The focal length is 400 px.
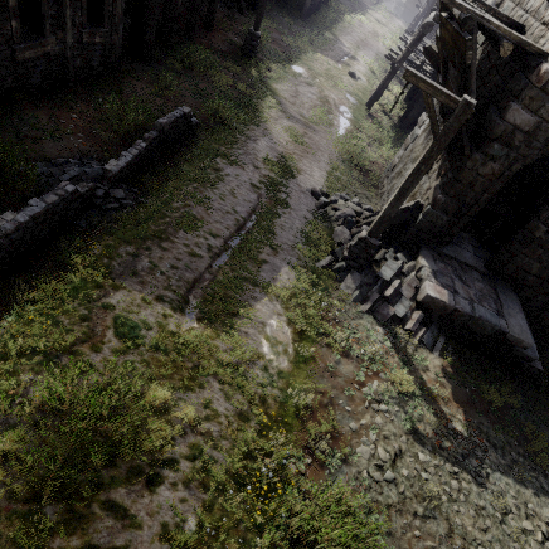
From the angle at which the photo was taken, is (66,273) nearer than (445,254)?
Yes

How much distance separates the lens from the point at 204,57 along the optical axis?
17281 millimetres

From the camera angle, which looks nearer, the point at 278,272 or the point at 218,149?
the point at 278,272

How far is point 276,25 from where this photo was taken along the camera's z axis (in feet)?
91.7

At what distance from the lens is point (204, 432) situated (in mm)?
5751

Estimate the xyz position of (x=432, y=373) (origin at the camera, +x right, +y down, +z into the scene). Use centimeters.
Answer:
(380, 239, 927)

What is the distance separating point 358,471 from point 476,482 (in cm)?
278

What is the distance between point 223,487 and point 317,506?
132cm

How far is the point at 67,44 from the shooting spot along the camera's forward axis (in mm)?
11223

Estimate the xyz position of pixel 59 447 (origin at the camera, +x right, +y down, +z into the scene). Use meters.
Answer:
(-2.59, 2.12, 4.81)

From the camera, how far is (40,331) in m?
5.90

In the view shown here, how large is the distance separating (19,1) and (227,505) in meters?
15.3

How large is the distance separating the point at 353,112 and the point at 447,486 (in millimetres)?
19884

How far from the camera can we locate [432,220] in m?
11.3

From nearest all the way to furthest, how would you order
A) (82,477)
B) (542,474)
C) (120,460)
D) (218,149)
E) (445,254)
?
(82,477), (120,460), (542,474), (445,254), (218,149)

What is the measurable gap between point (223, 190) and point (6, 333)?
21.6ft

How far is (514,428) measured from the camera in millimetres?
9068

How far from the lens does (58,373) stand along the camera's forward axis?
18.2 feet

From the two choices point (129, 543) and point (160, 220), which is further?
point (160, 220)

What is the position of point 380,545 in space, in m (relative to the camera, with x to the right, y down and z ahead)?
(1.60, 4.08, 5.57)

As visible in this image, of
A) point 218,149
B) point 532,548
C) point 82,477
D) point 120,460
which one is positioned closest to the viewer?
point 82,477

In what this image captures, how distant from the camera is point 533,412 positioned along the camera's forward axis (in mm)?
9932

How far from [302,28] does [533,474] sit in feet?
102
